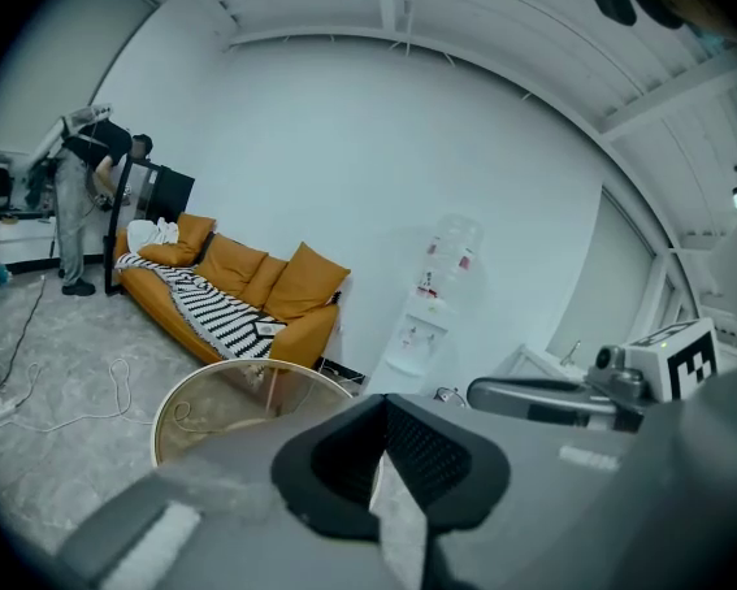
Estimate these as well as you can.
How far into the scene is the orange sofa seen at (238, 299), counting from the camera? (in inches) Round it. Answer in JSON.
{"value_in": 42}
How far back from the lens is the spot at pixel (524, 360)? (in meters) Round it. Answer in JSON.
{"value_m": 1.11}
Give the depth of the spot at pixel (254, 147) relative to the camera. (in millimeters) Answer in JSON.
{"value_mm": 1188}
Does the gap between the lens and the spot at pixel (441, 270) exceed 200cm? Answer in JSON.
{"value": false}
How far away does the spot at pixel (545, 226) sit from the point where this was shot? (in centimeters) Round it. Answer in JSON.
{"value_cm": 101}
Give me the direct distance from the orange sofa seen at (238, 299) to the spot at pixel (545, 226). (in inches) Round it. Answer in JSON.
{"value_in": 80}
